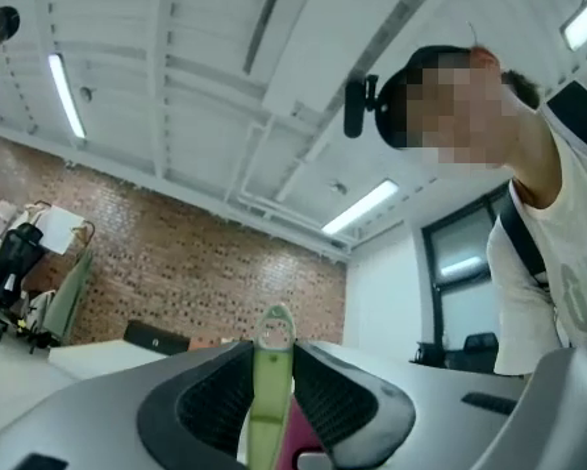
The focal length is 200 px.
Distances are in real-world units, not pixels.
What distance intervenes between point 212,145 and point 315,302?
271.5 centimetres

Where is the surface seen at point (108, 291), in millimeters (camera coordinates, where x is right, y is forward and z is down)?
(-2181, 1742, 669)

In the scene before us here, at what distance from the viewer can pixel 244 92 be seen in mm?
1748

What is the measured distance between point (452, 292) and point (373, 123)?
2.159 meters

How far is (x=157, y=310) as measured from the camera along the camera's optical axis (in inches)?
77.43

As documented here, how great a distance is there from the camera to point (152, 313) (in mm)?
1918

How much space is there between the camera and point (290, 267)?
10.143ft

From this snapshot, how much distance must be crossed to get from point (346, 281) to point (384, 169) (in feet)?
6.502

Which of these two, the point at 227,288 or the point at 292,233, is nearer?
the point at 227,288

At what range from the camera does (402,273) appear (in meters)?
2.539

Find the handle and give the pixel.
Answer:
(267,411)

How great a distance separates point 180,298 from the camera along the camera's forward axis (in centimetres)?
216.1

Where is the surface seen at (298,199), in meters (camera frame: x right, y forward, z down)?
(0.076, 3.080, -0.551)

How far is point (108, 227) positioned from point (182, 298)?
1410mm

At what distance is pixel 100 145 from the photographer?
2.241 m

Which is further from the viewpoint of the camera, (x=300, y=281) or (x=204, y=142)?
(x=300, y=281)

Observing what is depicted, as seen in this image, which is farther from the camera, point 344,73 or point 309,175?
point 309,175

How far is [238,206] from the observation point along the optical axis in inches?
119.89
